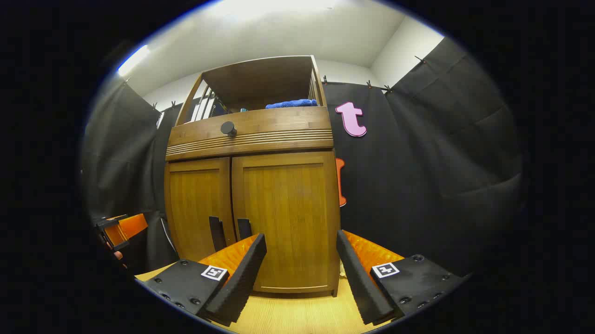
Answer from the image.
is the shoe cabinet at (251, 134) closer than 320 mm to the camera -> no
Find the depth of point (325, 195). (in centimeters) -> Close to 38.2 cm.
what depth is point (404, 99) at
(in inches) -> About 34.4 in from the camera.
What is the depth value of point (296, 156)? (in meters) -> About 0.396 m from the camera.
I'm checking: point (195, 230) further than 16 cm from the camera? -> yes
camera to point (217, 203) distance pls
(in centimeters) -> The depth is 38.4 cm.
